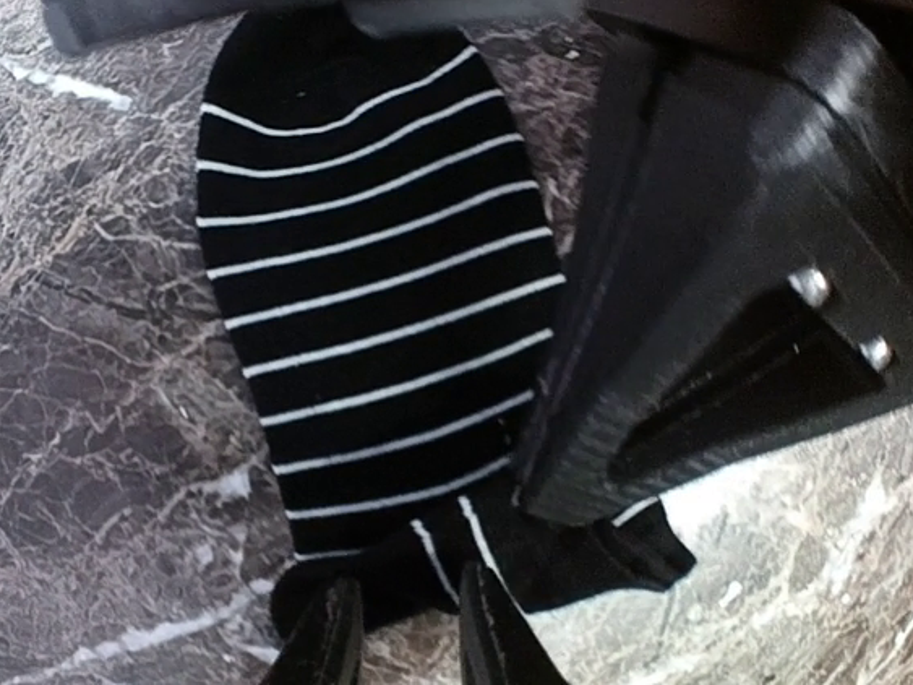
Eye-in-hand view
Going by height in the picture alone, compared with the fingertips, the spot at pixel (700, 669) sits lower.
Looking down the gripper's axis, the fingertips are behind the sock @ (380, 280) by 0.052 meters.
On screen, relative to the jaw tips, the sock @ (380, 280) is higher.
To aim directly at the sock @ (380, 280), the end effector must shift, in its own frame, up.
